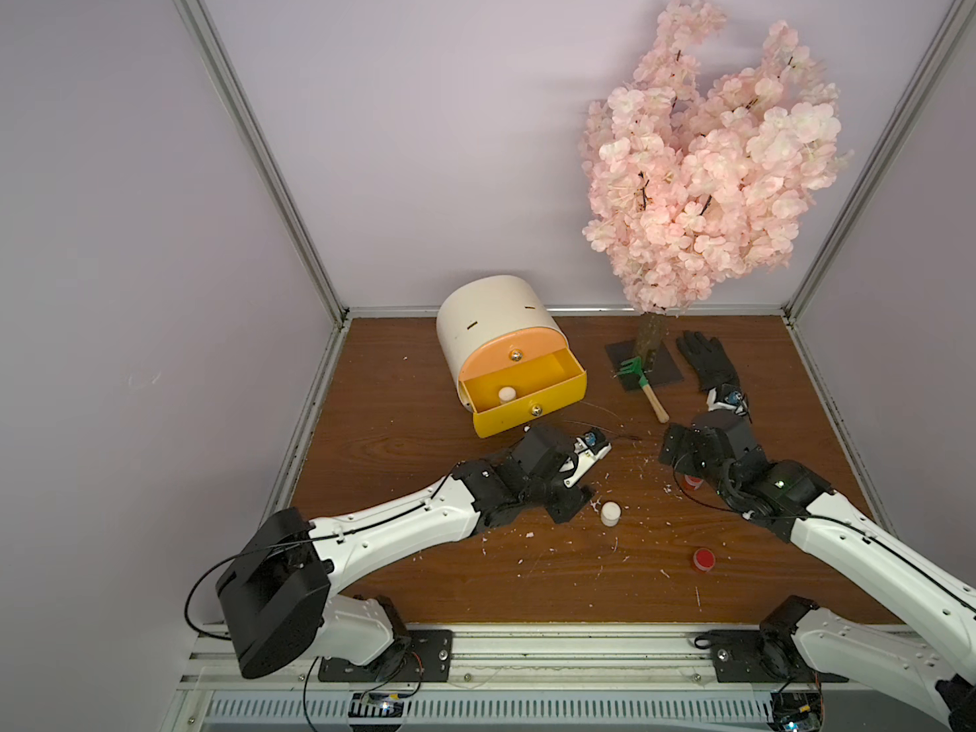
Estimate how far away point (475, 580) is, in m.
0.82
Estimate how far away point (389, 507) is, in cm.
50.8
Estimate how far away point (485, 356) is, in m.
0.85
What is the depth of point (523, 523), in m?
0.89
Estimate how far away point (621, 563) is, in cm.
84.2
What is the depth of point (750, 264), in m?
0.73
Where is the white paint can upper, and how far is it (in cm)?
(611, 512), 86.6 cm
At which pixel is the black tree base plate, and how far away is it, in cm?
(662, 369), 110.5 cm
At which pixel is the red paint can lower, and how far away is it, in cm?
(704, 558), 81.4 cm
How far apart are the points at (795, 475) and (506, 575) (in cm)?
50.8
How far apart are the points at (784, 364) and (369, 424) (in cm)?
95.0
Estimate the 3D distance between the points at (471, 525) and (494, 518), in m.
0.03
